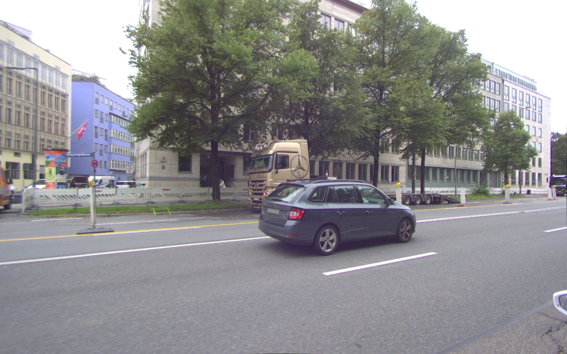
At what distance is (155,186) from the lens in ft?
69.7

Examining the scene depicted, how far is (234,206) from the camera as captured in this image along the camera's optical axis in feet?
16.8

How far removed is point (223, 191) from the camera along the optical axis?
79.1ft

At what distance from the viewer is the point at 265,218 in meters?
5.05

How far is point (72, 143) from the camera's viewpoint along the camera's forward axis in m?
49.5

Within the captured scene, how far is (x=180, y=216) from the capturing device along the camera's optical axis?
40.0 ft

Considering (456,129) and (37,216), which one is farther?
(456,129)

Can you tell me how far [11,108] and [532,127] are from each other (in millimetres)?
87961

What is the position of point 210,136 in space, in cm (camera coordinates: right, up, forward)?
(-428, 232, 1657)

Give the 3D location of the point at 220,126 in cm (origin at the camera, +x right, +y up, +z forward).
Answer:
(-385, 303, 1727)

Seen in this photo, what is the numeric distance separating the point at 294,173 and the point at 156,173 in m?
13.3

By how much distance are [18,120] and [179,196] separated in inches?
1143

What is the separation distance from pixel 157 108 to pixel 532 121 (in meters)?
73.9

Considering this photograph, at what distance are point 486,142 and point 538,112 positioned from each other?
34.0 m

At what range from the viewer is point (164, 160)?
76.8 ft

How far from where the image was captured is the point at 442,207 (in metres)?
16.7

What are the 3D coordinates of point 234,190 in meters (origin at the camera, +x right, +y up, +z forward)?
(-4.28, -0.88, 24.55)

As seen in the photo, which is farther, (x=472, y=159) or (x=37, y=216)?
(x=472, y=159)

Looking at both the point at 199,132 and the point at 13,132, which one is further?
the point at 13,132

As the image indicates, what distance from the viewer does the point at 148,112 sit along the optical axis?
51.0 ft

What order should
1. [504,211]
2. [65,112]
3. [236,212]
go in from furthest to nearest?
[65,112] > [504,211] > [236,212]

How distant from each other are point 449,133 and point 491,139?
21050 mm

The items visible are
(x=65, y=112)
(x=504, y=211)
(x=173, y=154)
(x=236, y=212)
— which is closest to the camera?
(x=236, y=212)
